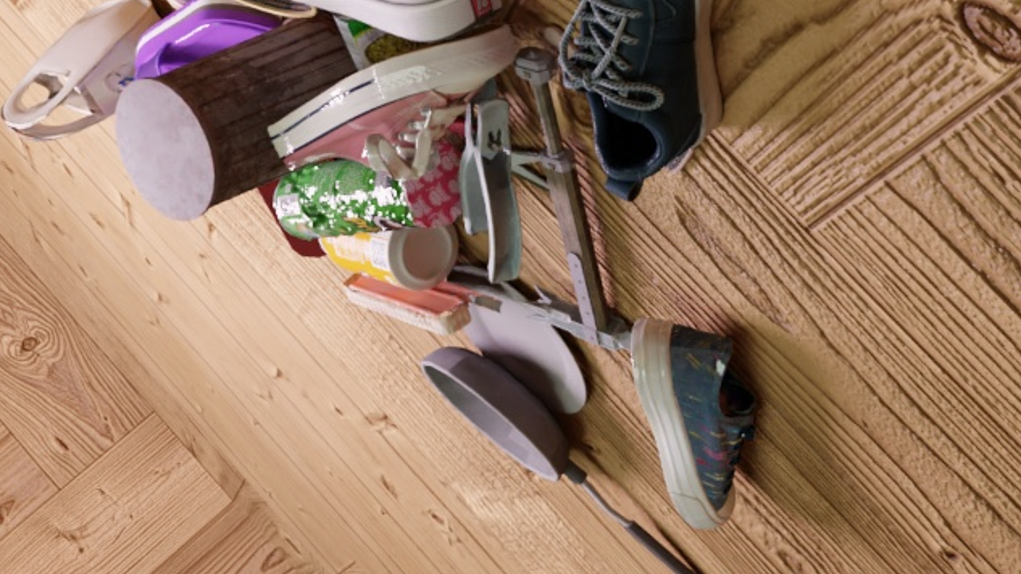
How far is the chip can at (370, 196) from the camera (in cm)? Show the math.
Edge pixels: (274, 213), (459, 171)
True span across the view ≈ 16.7 cm
Span in pixels = √((459 - 274)² + (213 - 171)²) = 190 px
Focal length ≈ 1480 px
Depth = focal length · true span / span in pixels = 1480 · 16.7 / 190 = 130.1 cm
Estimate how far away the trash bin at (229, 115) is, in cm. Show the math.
Edge pixels: (120, 156), (354, 66)
True span across the view ≈ 21.4 cm
Span in pixels = √((354 - 120)² + (156 - 66)²) = 251 px
Depth = focal length · true span / span in pixels = 1480 · 21.4 / 251 = 126.2 cm
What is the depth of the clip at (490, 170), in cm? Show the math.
Edge pixels: (482, 88), (502, 283)
True span across the view ≈ 15.6 cm
Span in pixels = √((502 - 482)² + (283 - 88)²) = 196 px
Depth = focal length · true span / span in pixels = 1480 · 15.6 / 196 = 117.8 cm
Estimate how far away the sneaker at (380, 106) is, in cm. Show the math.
Edge pixels: (272, 142), (520, 49)
True span across the view ≈ 19.6 cm
Span in pixels = √((520 - 272)² + (142 - 49)²) = 265 px
Depth = focal length · true span / span in pixels = 1480 · 19.6 / 265 = 109.5 cm
